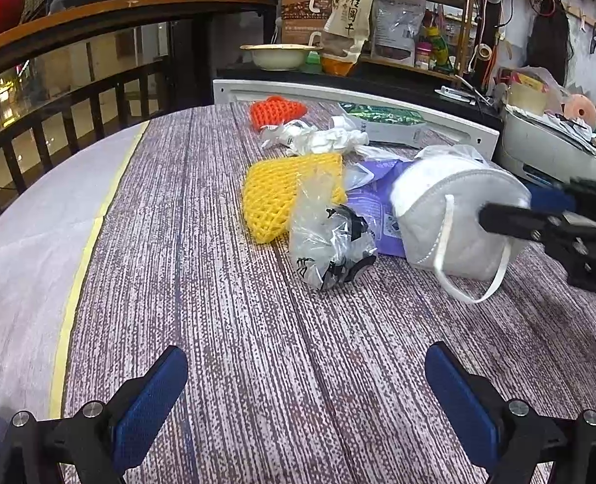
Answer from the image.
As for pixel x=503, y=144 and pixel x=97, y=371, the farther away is pixel x=503, y=144.
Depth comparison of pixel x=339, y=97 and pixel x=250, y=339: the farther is pixel x=339, y=97.
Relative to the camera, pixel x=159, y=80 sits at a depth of 122 centimetres.
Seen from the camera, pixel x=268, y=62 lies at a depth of 69 centimetres.
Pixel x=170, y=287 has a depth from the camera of 20 centimetres.
